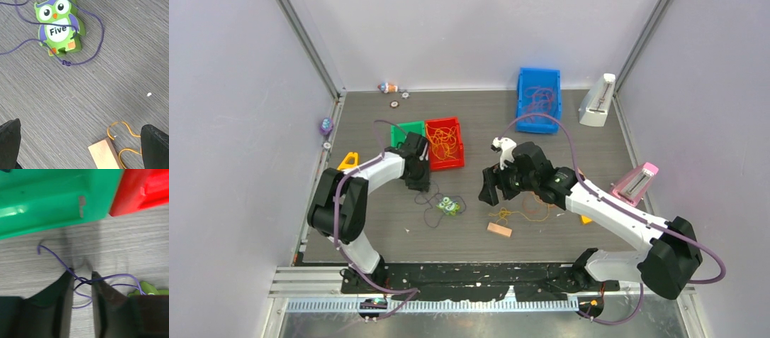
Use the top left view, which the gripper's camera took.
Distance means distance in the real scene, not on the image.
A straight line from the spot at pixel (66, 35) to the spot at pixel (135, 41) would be 7.8cm long.
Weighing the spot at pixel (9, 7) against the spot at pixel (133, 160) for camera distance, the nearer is the spot at pixel (133, 160).
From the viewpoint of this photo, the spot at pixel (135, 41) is 28.0cm away.
